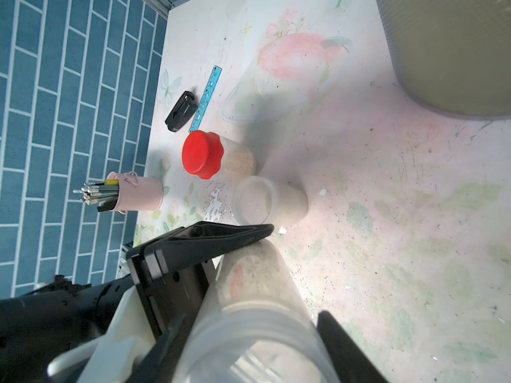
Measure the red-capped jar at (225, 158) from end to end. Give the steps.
Real span ≈ 13.5 cm
Endpoints: (182, 151), (256, 164)
Apparent span = √((256 − 182)² + (164 − 151)²) = 75 px
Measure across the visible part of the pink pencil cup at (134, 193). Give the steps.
Real span ≈ 9.5 cm
Endpoints: (134, 172), (135, 210)
Apparent span = √((135 − 134)² + (210 − 172)²) = 38 px
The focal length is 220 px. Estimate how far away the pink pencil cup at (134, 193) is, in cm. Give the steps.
Distance = focal length × real span / apparent span = 220 × 9.5 / 38 = 55.0 cm
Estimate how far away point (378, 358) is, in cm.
29.1
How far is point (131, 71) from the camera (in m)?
0.642
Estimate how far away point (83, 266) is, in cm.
66.4
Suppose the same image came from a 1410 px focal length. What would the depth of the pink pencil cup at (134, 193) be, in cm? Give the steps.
Distance = focal length × real span / apparent span = 1410 × 9.5 / 38 = 352.5 cm
